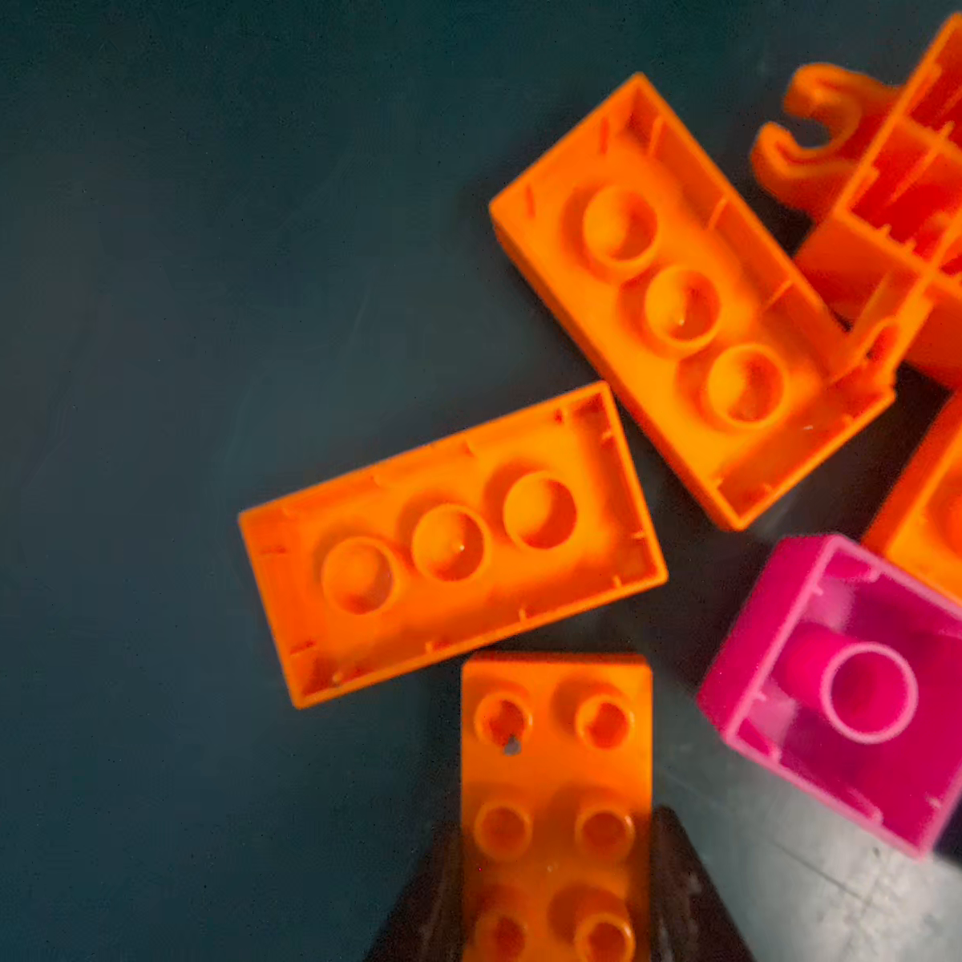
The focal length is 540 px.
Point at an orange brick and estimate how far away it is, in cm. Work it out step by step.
Position in the image: (556, 713)
Opposite edges: (462, 808), (650, 808)
Size in the image = 650 − 462 = 188 px
Real size ≈ 2.7 cm
Distance from the camera = focal length × real size / size in the image = 540 × 2.7 / 188 = 7.8 cm
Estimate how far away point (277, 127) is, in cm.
10.1
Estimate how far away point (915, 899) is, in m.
0.095
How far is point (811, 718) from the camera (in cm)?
9.0
